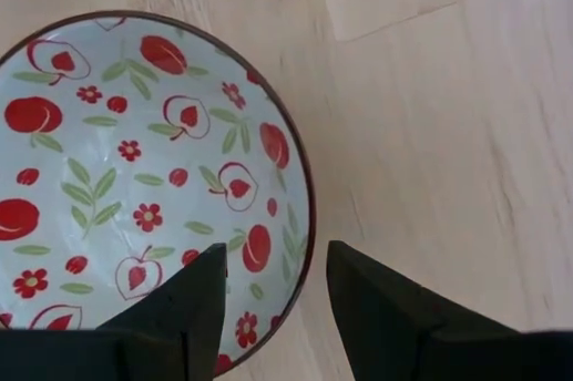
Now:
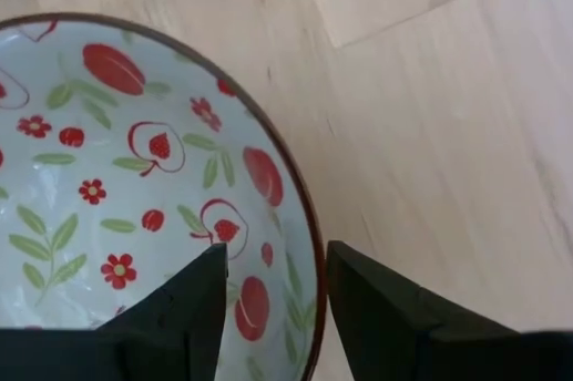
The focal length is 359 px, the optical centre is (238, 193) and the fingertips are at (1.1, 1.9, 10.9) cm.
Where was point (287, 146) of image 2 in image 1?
[292, 122]
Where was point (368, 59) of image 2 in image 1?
[365, 53]
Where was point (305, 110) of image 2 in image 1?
[308, 92]
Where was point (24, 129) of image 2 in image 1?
[82, 95]
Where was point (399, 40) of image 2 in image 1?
[392, 39]
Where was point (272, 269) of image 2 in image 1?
[275, 217]
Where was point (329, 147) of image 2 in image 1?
[327, 126]
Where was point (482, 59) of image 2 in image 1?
[458, 61]
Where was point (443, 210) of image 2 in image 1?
[414, 184]
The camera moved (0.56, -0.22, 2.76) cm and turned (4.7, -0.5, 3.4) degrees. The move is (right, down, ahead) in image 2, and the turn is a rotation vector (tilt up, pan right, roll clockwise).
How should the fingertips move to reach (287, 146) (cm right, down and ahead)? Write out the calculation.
Match in image 1: (292, 122)
Lens distortion: small
Without the rotation = (292, 122) rotated by (-4.7, 0.5, -3.4) degrees = (291, 149)
Parallax in x = 291 - 287 = 4 px, too small to triangulate
Depth: about 12.3 cm
Right of the camera = (x - centre x) * depth / focal length = (287 - 238) * 12.3 / 359 = 1.7 cm
Down from the camera = (y - centre y) * depth / focal length = (146 - 193) * 12.3 / 359 = -1.6 cm
Offset = (right, down, depth) - fingertips = (1.7, -1.6, 12.3) - (1.1, 1.9, 10.9) = (0.6, -3.5, 1.4) cm
Would closing now pinch that exact spot? no
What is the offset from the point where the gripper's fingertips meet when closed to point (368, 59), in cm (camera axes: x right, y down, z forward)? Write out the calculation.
Match in image 1: (365, 53)
Lens distortion: small
Without the rotation = (365, 53) rotated by (-4.7, 0.5, -3.4) degrees = (357, 78)
Parallax in y = 78 - 59 = 19 px
Pixels from centre = 78 - 193 = -115 px
Depth = (focal length * move down - pixels from centre * move ahead) / parallax = (359 * (-0.22) - (-115) * 2.76) / 19 = (-78.98 - (-317.4)) / 19 = 238.42 / 19 = 12.5 cm
Right of the camera = (x - centre x) * depth / focal length = (368 - 238) * 12.5 / 359 = 4.5 cm
Down from the camera = (y - centre y) * depth / focal length = (59 - 193) * 12.5 / 359 = -4.7 cm
Offset = (right, down, depth) - fingertips = (4.5, -4.7, 12.5) - (1.1, 1.9, 10.9) = (3.4, -6.6, 1.6) cm
Would closing now pinch that exact spot? no
